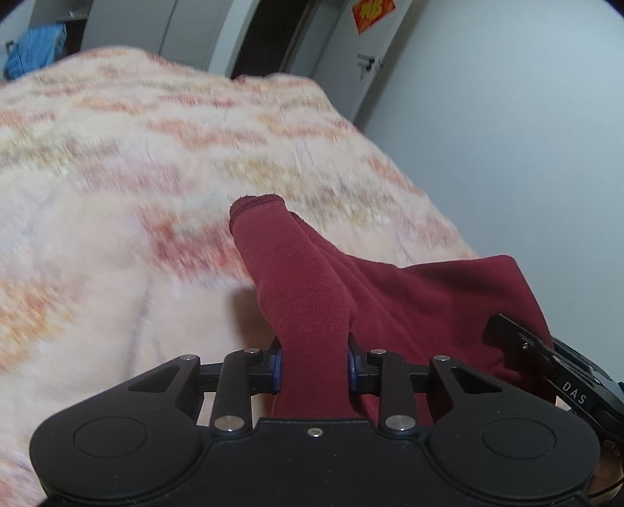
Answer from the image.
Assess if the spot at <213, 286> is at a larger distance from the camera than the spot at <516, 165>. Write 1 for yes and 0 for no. 0
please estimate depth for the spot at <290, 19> about 2.87m
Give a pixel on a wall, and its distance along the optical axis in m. <507, 137>, 1.24m
